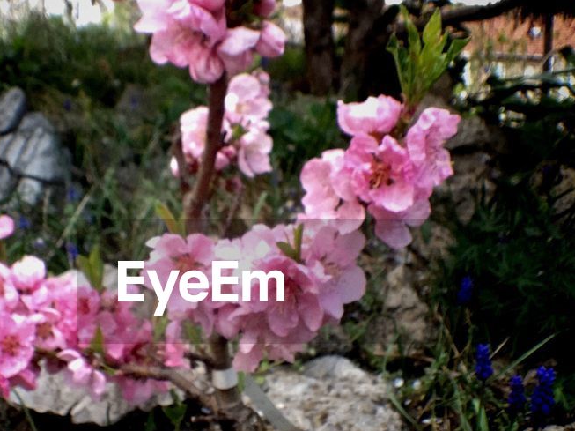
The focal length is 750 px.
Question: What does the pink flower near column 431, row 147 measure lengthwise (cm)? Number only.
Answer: 3.8

